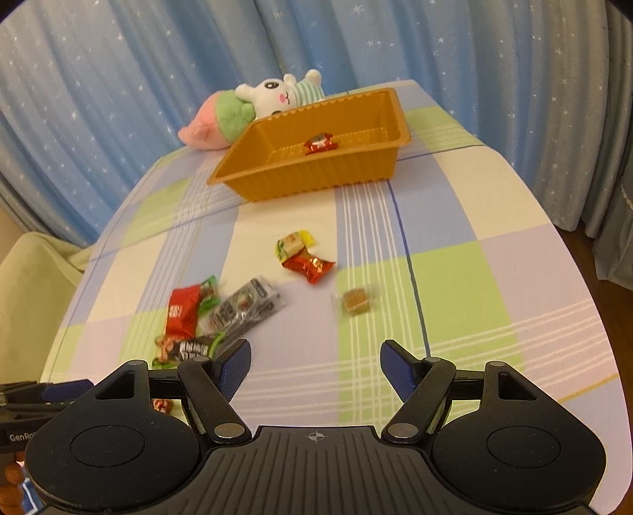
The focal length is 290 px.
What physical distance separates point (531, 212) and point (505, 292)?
12.1 cm

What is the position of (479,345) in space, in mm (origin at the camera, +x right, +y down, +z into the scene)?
(130, 56, 206)

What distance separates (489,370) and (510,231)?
9.67 inches

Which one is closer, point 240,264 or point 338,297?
point 338,297

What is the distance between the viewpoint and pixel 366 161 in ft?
1.102

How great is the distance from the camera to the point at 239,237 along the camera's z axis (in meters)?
0.395

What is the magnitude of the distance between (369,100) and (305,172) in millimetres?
204

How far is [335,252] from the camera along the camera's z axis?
1.052ft

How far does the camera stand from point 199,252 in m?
0.404

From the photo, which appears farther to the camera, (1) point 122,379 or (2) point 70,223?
(2) point 70,223

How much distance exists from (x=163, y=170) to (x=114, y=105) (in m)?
0.357

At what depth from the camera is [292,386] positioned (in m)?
0.239

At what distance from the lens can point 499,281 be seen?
0.233 m

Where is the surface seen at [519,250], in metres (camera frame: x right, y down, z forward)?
(0.201, -0.024, 0.242)

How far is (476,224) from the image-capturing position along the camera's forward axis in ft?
0.920

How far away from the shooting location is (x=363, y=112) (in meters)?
0.448

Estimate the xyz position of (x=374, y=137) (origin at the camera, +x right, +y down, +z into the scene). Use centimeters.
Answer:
(9.7, -22.5, 44.6)

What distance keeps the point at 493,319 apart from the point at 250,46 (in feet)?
2.548

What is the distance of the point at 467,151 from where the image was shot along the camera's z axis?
36.0cm

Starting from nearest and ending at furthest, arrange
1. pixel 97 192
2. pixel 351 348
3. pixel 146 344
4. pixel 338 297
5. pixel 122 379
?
pixel 122 379, pixel 351 348, pixel 338 297, pixel 146 344, pixel 97 192

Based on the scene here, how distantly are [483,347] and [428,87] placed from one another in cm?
84.1

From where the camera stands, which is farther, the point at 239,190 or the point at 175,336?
the point at 239,190

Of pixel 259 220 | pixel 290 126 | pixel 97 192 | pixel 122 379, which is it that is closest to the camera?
pixel 122 379
